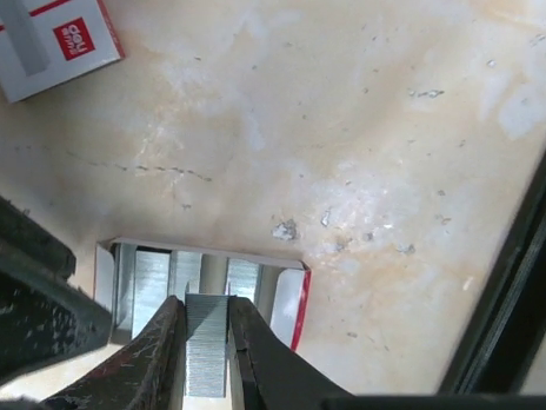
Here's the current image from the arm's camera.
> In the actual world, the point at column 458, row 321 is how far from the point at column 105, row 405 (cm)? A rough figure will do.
16 cm
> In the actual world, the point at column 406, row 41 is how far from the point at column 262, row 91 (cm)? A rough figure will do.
5 cm
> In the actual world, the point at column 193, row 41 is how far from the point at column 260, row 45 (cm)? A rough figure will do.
2 cm
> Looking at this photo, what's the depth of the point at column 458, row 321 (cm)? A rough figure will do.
19 cm
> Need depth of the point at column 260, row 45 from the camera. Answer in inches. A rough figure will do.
7 in
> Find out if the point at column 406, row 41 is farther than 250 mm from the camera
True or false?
false
